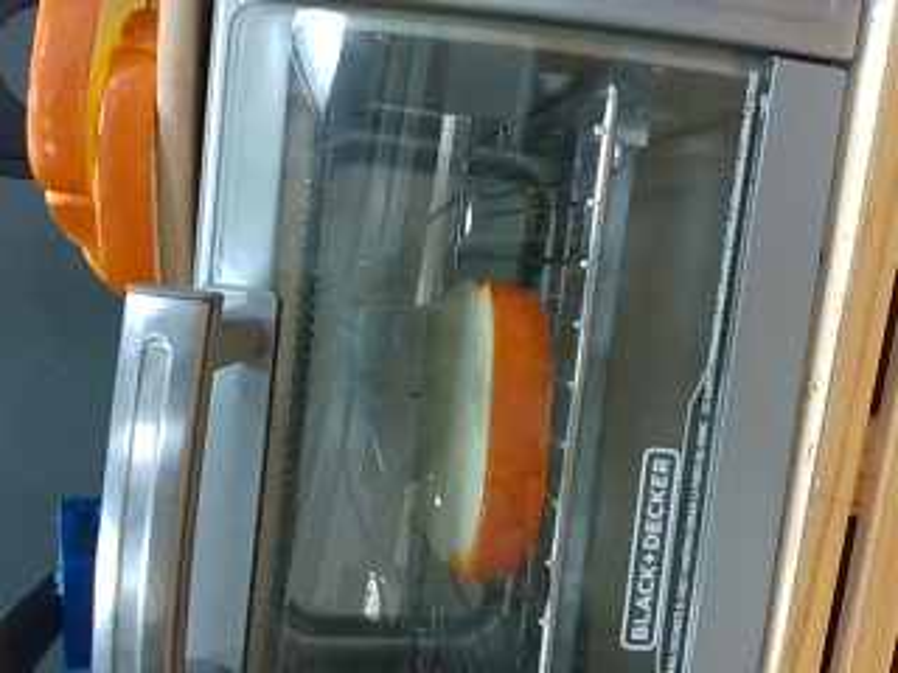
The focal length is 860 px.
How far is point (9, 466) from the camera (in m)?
0.598
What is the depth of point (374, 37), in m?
0.243
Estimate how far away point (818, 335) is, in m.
0.252
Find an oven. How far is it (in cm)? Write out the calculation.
Position in the image: (702, 281)
Endpoints: (125, 330), (807, 339)
Size in the image = sqrt((807 - 125)**2 + (339 - 330)**2) = 682 px
Actual size ~ 18.6 cm
Depth = focal length * actual size / size in the image = 860 * 18.6 / 682 = 23.5 cm
